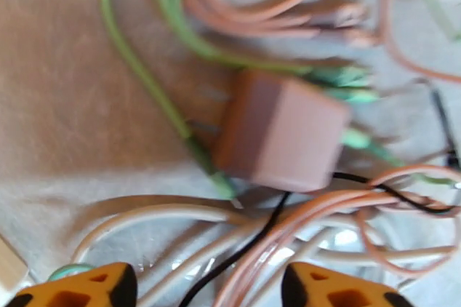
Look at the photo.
(1) L/R offset to the pink block from the tips (centimeters)? Leave out the unit. Count left as positive.
Solution: -2.7
(2) camera view, up or down, to get the fingers pointed at the pink block
Solution: up
(3) In the direction the gripper is pointing, how far off is the pink block (centimeters)? Leave out the unit.
Solution: 3.9
